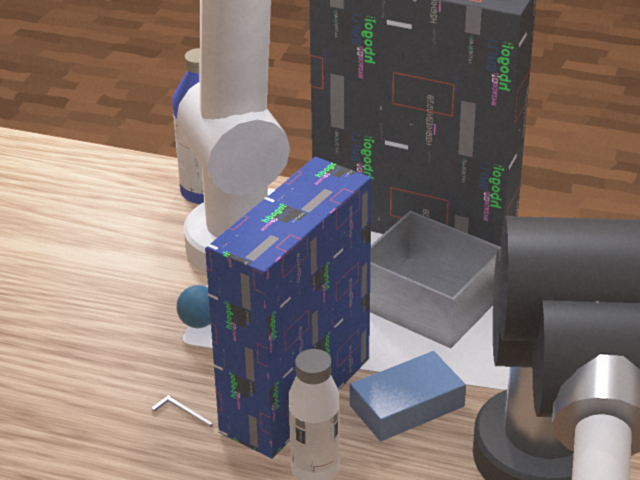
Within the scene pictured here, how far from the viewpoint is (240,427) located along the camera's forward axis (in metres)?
1.317

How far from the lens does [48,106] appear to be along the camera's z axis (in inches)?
128.66

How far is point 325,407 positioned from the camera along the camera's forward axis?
4.069 ft

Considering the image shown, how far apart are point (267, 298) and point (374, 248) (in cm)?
28.2

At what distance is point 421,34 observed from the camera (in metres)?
1.416

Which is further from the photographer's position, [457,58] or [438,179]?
[438,179]

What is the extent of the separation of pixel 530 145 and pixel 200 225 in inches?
66.63

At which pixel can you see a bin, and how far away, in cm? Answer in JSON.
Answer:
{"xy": [436, 268], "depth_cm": 152.6}

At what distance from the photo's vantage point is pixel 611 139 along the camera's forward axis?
10.285 feet

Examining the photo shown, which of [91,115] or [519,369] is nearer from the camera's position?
[519,369]

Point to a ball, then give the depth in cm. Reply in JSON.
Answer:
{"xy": [194, 306], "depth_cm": 143.2}

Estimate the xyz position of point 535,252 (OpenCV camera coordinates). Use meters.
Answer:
(0.161, 0.009, 1.096)

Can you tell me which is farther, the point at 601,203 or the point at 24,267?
the point at 601,203

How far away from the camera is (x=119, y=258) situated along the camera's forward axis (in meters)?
1.554

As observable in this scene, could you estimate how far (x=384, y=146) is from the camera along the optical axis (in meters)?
1.511

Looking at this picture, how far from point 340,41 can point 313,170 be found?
210mm

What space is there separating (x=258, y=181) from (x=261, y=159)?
0.026 meters

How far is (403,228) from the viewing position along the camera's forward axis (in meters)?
1.505

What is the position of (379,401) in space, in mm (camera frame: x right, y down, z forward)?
(54, 147, 1331)
